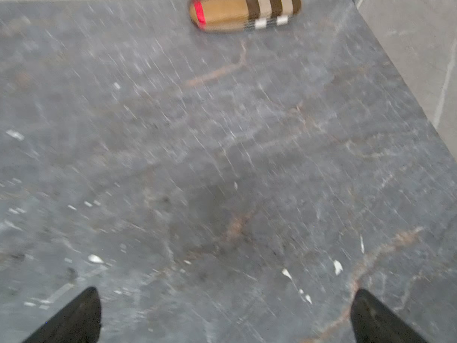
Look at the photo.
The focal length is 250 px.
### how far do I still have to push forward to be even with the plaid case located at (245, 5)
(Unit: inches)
12.7 in

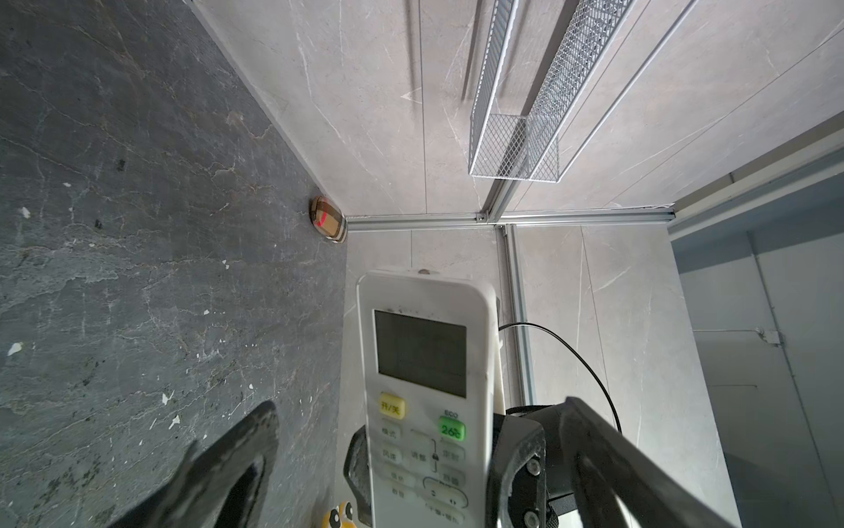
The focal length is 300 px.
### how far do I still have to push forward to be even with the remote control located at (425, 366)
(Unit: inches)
0.8 in

